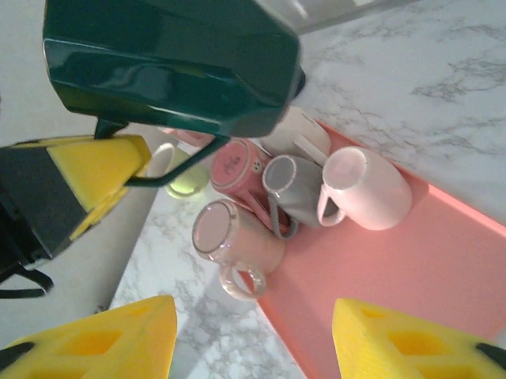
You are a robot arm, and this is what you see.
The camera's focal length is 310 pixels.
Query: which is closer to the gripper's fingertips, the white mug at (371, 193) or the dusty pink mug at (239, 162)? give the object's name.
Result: the white mug
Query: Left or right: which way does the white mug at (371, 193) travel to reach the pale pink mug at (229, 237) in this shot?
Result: left
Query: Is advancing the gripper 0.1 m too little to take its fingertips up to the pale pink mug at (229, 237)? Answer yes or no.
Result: yes
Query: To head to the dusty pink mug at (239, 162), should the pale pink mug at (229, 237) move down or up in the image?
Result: up
